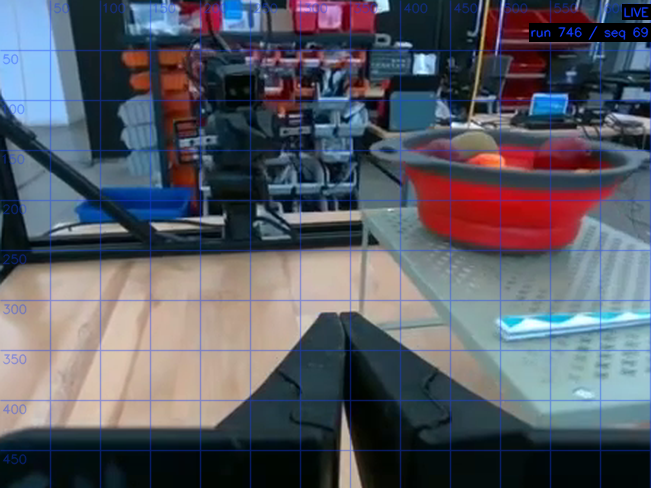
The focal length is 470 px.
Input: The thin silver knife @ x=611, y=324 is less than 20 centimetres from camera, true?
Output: no
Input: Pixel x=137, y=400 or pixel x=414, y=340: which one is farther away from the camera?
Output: pixel x=414, y=340
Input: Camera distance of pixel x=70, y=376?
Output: 47 centimetres
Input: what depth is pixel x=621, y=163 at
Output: 42 centimetres
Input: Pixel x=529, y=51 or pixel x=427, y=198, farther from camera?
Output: pixel x=529, y=51
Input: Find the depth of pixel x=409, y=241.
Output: 44 centimetres
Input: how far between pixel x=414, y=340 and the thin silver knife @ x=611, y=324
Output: 27 centimetres
